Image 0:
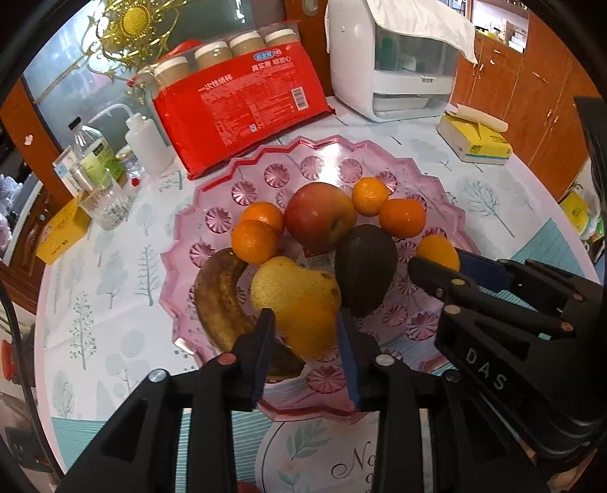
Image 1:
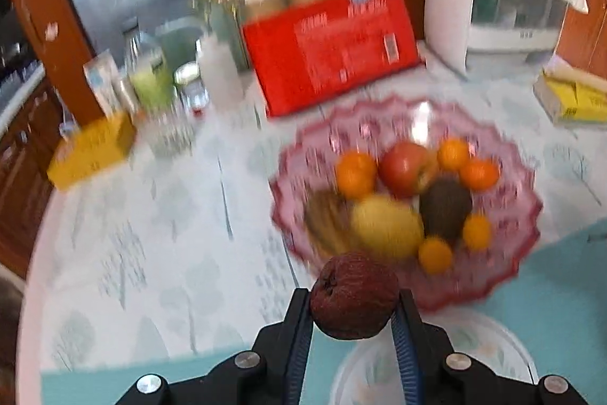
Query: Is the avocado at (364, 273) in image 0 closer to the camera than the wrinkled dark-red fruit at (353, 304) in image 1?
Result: Nope
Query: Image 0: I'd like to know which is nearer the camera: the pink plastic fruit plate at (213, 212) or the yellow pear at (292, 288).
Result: The yellow pear
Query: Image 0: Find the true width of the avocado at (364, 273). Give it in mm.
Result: 53 millimeters
